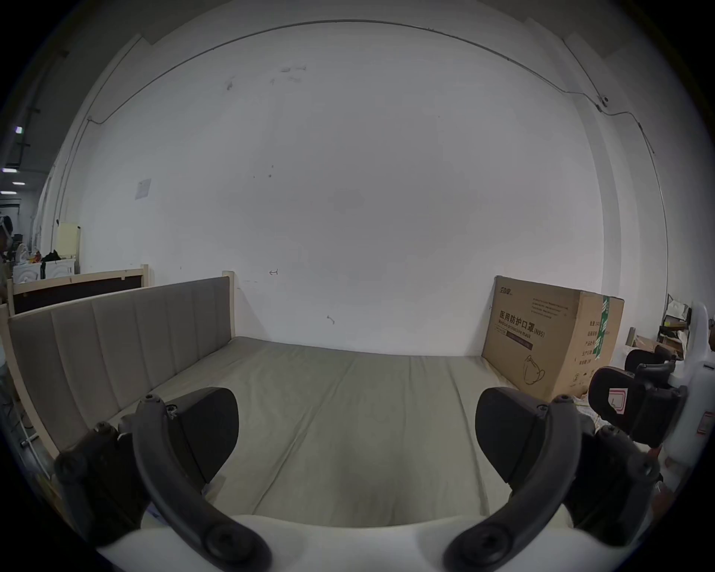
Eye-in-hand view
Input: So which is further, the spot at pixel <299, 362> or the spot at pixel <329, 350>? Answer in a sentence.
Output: Of the spot at pixel <299, 362> and the spot at pixel <329, 350>, the more remote from the camera is the spot at pixel <329, 350>.
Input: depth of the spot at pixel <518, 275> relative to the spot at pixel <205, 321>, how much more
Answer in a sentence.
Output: In this image, the spot at pixel <518, 275> is behind the spot at pixel <205, 321> by roughly 0.231 metres.
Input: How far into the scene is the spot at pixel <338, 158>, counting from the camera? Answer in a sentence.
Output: Measured from the camera, the spot at pixel <338, 158> is 1.006 metres away.
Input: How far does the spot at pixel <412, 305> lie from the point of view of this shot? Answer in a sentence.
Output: From where the picture was taken, the spot at pixel <412, 305> is about 1.091 metres away.
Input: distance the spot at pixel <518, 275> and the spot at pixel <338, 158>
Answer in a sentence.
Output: The actual distance between the spot at pixel <518, 275> and the spot at pixel <338, 158> is close to 1.255 metres.
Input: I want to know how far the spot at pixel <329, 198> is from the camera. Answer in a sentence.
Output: The spot at pixel <329, 198> lies at roughly 1.035 metres from the camera.
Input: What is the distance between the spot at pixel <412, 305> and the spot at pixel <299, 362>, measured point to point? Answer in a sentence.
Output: The real-world distance between the spot at pixel <412, 305> and the spot at pixel <299, 362> is approximately 0.632 metres.
